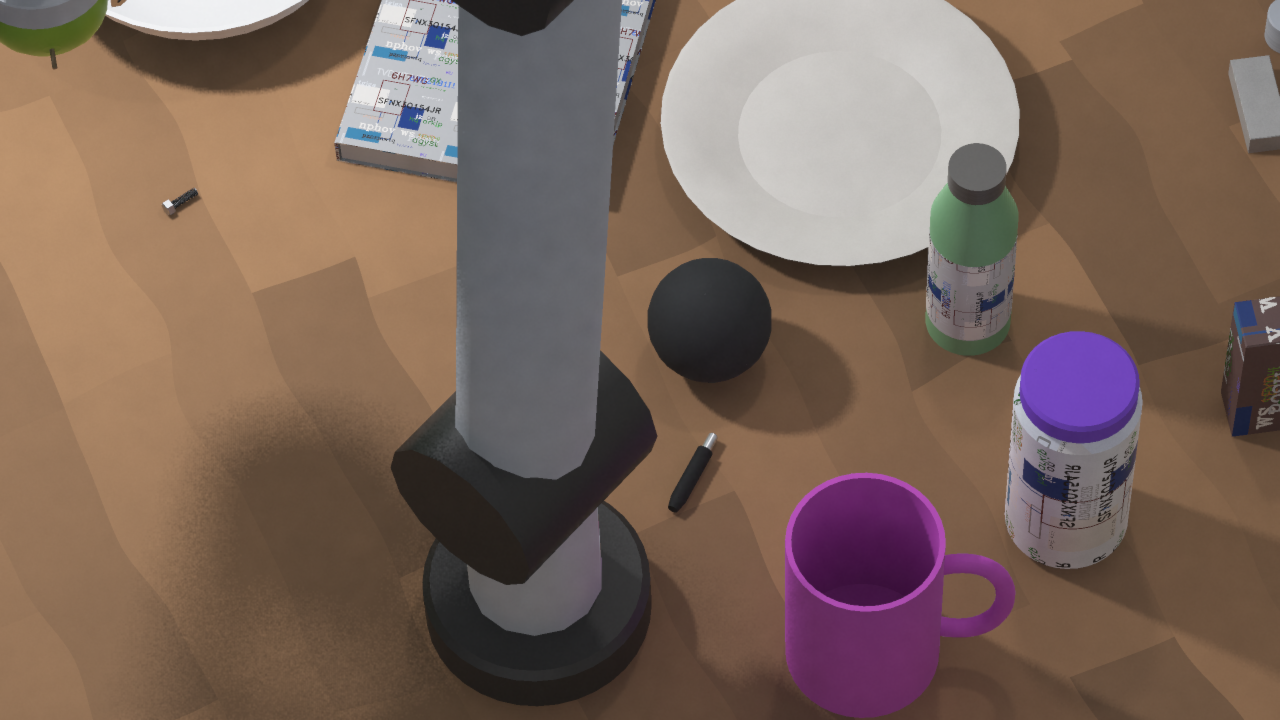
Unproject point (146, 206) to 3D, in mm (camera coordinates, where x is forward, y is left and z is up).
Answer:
(2534, 273, 85)

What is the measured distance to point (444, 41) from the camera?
2.57 meters

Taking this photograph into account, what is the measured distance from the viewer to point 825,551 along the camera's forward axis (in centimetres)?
235.0

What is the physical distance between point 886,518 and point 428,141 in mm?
374

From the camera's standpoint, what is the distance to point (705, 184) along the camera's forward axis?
98.90 inches

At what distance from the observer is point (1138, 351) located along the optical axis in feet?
8.09

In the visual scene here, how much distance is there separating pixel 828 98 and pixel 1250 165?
0.776ft

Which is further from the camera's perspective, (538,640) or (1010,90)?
(1010,90)

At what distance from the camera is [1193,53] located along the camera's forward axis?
8.431ft

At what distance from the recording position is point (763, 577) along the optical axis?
2.40 meters

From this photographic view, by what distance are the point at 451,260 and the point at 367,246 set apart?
0.156ft

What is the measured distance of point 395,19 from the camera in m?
2.58

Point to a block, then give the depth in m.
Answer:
(1256, 102), 2.534 m

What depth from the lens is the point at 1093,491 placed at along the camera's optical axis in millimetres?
2323

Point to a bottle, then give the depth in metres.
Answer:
(972,254), 2.384 metres

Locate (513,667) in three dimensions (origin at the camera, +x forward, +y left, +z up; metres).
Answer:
(2.333, 0.064, -0.157)

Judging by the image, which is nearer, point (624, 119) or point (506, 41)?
point (506, 41)

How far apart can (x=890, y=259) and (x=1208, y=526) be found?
22.8 centimetres

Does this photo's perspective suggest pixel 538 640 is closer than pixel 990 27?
Yes
